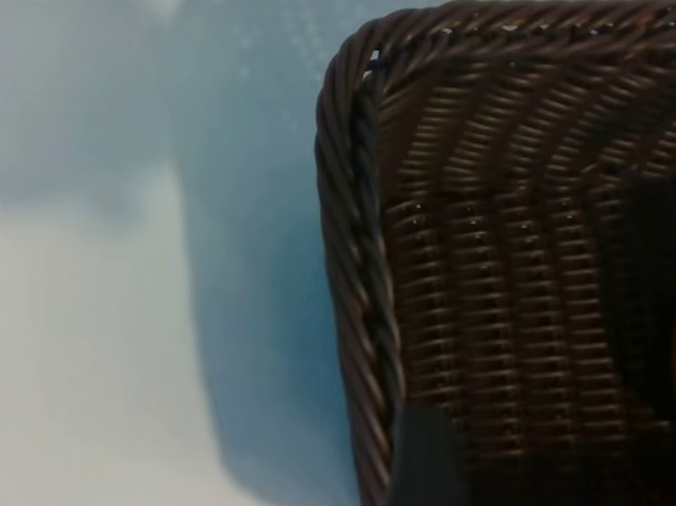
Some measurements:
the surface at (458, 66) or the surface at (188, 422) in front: The surface at (458, 66)
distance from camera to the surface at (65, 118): 28.8cm
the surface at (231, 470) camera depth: 29.1cm
